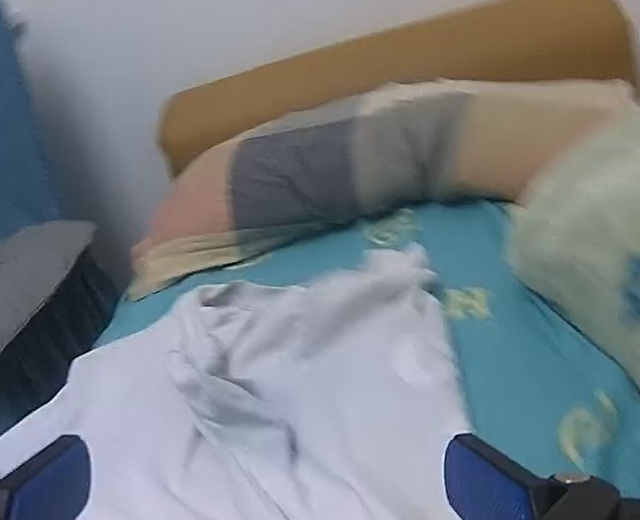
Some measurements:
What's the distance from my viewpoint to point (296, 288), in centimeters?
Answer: 59.5
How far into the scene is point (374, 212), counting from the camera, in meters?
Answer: 0.814
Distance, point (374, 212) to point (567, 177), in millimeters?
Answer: 339
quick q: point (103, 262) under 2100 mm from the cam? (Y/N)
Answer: Y
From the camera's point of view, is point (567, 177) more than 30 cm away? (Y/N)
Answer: Y
